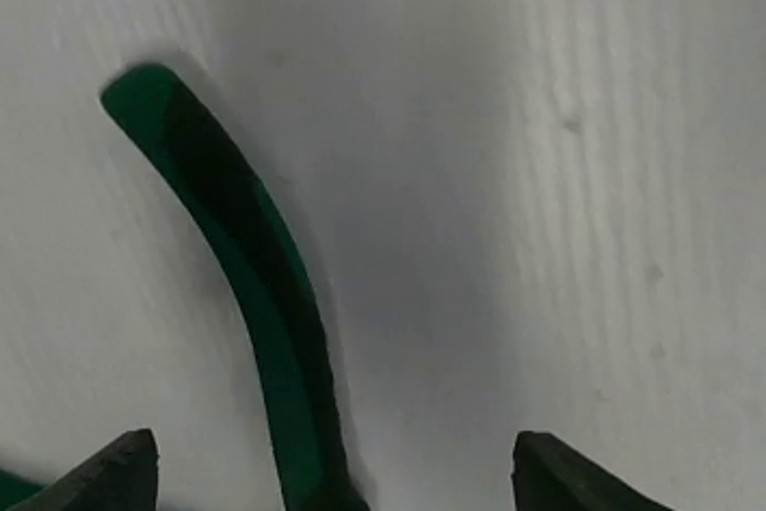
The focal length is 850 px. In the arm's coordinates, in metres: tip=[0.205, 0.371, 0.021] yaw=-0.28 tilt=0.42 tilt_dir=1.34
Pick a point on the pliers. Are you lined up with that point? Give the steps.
Pliers: at (273, 360)
Spot straight below the gripper: (336, 384)
Gap right in the picture ≈ -0.012 m
Gap up in the picture ≈ 0.006 m
Picture right, in the arm's axes = (cos(yaw), sin(yaw)) = (cos(-0.28), sin(-0.28)) = (0.961, -0.276)
Picture up, in the arm's axes = (-sin(yaw), cos(yaw)) = (0.276, 0.961)
Move = gap right × picture right + gap up × picture up = -0.012 × (0.961, -0.276) + 0.006 × (0.276, 0.961) = (-0.010, 0.009) m
New position = tip + move = (0.205, 0.371) + (-0.010, 0.009) = (0.195, 0.380) m
Distance to move = √((-0.010)² + 0.009²) = 0.013 m
Lined up (within 0.02 m)? 0.013 < 0.02, so yes
